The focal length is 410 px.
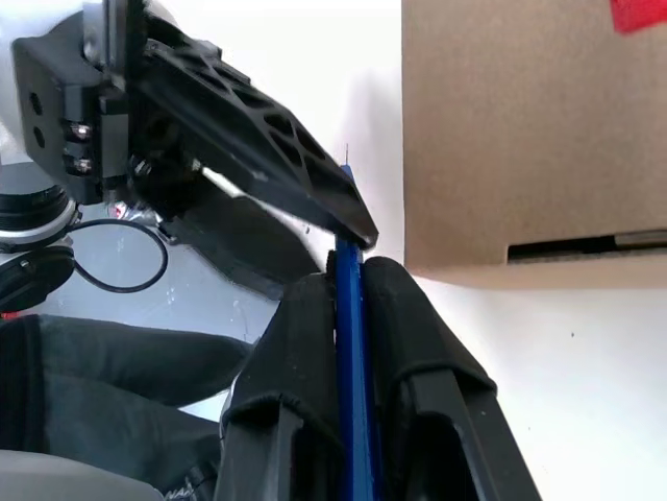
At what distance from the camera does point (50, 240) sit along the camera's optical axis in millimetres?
266

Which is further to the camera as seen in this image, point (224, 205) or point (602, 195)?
point (224, 205)

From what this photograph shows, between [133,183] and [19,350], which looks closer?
[133,183]

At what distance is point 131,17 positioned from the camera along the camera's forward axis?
0.10 meters

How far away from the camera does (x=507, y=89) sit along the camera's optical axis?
101 millimetres

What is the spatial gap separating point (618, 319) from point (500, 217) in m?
0.07

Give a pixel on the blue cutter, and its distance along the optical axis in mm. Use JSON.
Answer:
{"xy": [349, 346], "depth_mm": 70}

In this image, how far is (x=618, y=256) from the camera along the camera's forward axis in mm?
81

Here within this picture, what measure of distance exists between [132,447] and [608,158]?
610mm

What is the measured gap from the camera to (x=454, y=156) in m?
0.11

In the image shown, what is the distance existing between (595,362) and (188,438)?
0.56 metres

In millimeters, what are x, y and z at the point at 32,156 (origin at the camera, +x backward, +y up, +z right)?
(-122, 25, -87)

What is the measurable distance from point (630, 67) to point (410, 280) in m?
0.06

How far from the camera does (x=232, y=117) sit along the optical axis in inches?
3.85

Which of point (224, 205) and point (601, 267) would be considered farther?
point (224, 205)

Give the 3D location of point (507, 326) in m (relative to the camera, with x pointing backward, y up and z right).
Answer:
(-0.153, -0.032, 0.069)

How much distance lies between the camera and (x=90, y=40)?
0.336 ft

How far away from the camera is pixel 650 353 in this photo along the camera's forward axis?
125 mm
